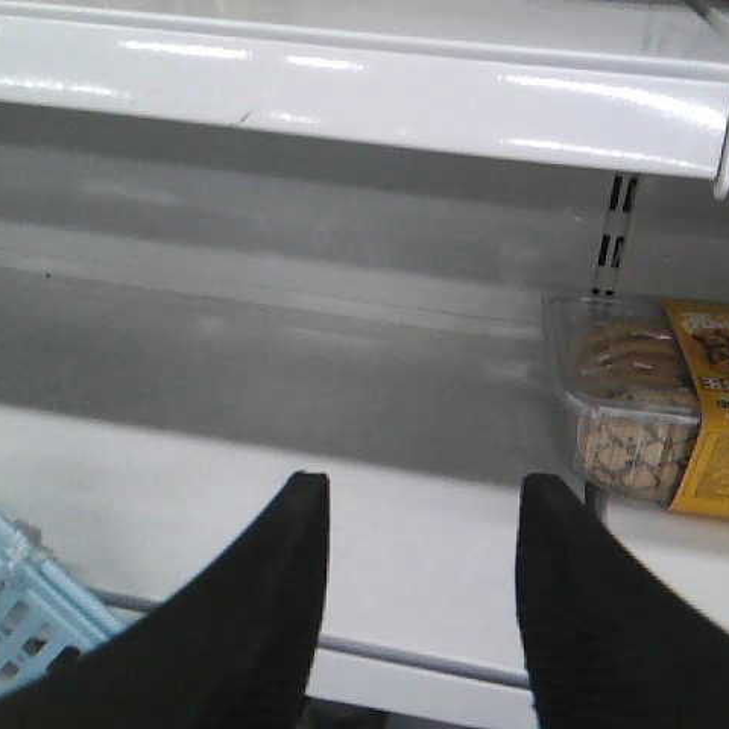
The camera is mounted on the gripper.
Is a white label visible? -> no
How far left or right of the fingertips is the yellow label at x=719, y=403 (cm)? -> 17.2 right
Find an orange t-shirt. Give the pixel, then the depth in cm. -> not in view
